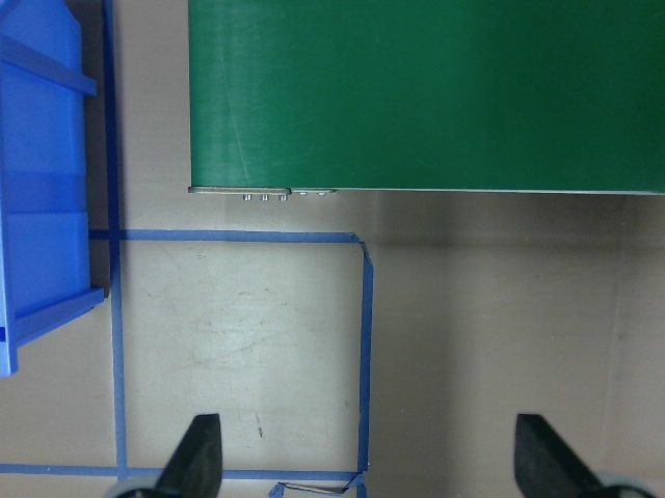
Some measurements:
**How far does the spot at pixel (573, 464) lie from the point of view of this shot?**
Roughly 4.5 inches.

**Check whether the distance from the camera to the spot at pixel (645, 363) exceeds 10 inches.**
Yes.

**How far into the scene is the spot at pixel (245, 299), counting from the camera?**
Roughly 18.1 inches.

